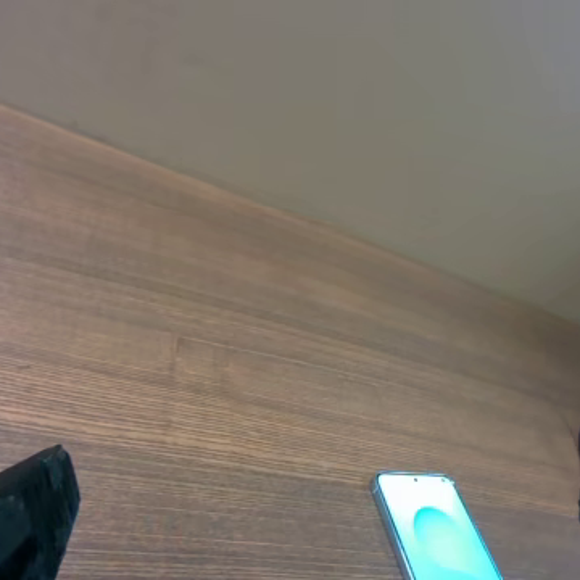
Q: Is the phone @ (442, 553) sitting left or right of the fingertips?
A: right
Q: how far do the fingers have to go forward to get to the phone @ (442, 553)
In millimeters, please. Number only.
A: 147
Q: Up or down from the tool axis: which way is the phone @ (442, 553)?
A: down
